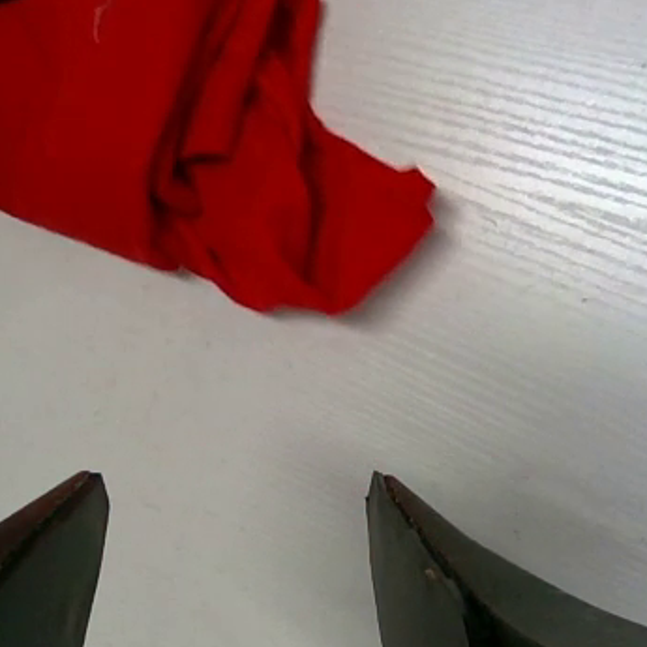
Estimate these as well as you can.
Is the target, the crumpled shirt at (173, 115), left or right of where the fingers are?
Left

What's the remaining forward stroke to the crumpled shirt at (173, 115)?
0.171 m

